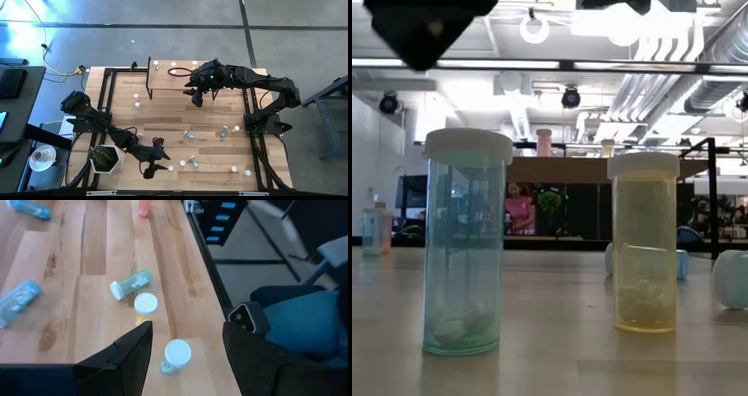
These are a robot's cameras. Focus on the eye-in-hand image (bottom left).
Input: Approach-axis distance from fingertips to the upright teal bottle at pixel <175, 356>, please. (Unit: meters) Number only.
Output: 0.048
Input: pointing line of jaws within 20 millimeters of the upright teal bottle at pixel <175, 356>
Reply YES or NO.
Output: NO.
